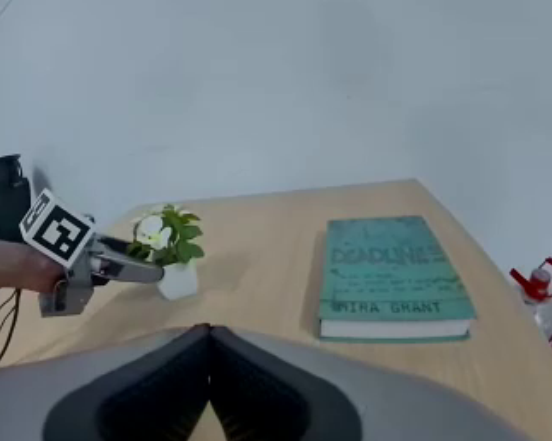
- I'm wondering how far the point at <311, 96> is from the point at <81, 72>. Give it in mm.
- 959 millimetres
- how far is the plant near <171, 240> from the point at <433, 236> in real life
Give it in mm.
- 385 millimetres
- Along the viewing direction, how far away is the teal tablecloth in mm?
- teal tablecloth not visible
